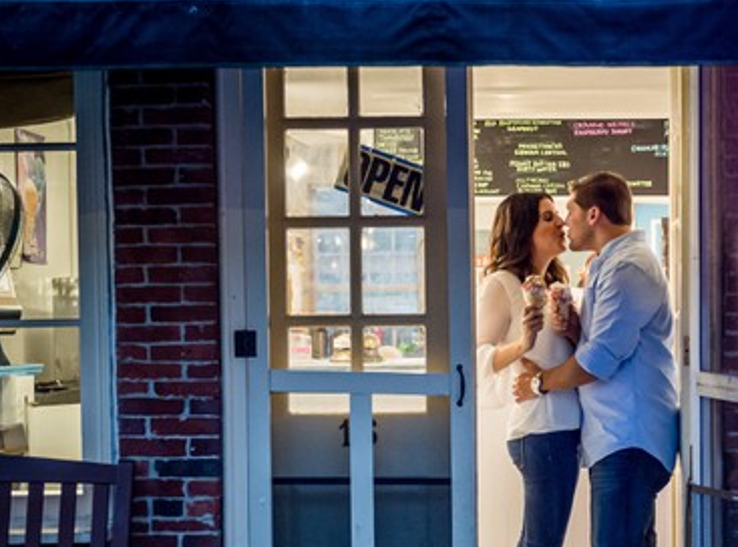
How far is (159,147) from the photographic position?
5883 mm

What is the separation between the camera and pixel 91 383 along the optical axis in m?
5.91

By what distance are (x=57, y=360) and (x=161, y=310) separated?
458 mm

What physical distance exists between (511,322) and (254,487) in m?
1.28

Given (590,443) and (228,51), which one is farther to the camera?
(590,443)

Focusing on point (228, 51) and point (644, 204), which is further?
point (644, 204)

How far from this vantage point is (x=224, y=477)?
5.87 meters

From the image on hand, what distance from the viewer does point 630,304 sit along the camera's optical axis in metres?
6.07

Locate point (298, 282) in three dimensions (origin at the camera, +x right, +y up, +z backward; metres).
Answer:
(-0.26, -0.03, -6.06)

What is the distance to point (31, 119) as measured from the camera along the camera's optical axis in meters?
6.06

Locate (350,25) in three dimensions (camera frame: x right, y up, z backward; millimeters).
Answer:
(-48, 702, -4700)

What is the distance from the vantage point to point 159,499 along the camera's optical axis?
19.2 ft

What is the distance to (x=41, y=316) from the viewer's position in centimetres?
602

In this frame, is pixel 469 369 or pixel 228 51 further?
pixel 469 369

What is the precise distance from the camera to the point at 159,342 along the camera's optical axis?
586 centimetres

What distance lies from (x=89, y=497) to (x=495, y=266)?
72.7 inches

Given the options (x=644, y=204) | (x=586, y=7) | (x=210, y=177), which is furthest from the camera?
(x=644, y=204)

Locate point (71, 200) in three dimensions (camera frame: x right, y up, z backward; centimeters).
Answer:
(-106, 26, -600)

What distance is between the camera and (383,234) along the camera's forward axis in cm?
607

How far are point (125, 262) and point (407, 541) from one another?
1.46 m

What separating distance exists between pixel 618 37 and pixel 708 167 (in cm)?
146

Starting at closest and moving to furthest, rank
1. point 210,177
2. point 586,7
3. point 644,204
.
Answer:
point 586,7 → point 210,177 → point 644,204

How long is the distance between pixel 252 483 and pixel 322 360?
1.72ft
